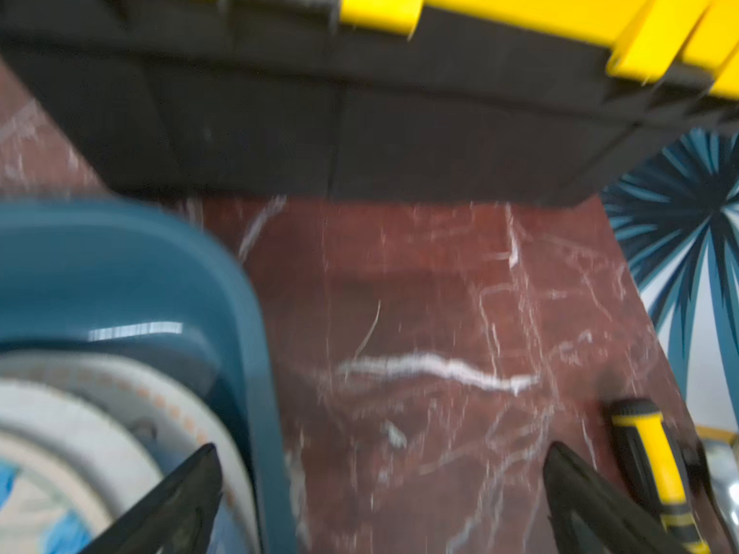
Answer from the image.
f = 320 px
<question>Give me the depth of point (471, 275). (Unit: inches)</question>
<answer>About 9 inches</answer>
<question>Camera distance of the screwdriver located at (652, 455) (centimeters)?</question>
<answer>About 18 centimeters</answer>
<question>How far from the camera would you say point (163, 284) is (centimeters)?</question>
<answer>About 13 centimeters</answer>
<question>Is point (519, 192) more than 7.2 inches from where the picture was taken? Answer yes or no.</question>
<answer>Yes</answer>
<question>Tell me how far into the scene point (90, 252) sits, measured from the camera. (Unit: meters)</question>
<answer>About 0.12 meters</answer>
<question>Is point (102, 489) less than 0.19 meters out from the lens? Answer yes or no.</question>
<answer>Yes</answer>
